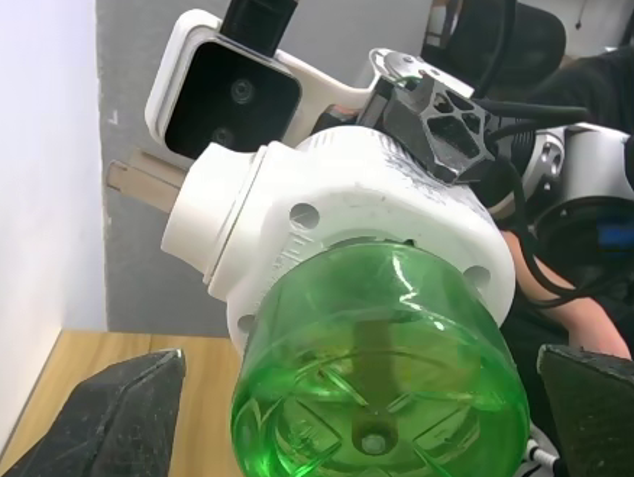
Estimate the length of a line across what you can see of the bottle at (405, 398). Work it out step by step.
Physical span ≈ 4.3 cm
Edge pixels: (244, 362), (526, 425)
Span in pixels = √((526 - 244)² + (425 - 362)²) = 289 px
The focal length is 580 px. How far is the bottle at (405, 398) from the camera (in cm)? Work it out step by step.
Distance = focal length · physical span / span in pixels = 580 · 4.3 / 289 = 8.6 cm
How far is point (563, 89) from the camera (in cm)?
92.3
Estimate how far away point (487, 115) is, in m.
0.162
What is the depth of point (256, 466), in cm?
8.7
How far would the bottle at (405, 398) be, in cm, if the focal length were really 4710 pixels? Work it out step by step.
Distance = focal length · physical span / span in pixels = 4710 · 4.3 / 289 = 70.1 cm
